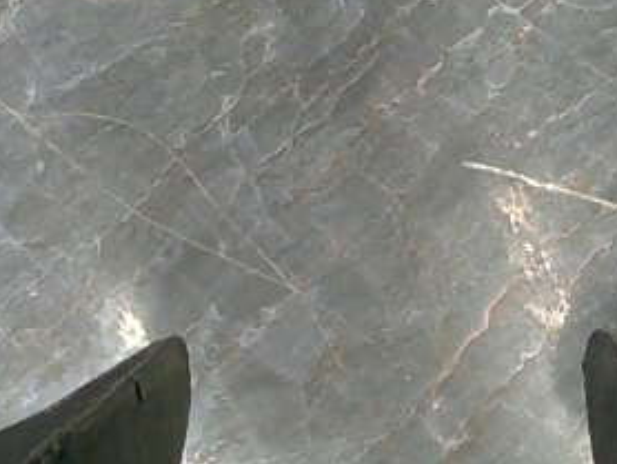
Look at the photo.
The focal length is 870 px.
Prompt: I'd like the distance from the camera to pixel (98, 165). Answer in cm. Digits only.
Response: 29.7

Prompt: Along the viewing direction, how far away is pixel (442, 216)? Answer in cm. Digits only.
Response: 30.9

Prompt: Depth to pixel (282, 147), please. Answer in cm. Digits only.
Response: 30.3

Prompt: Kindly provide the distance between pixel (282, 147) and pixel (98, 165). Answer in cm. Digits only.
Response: 6.1

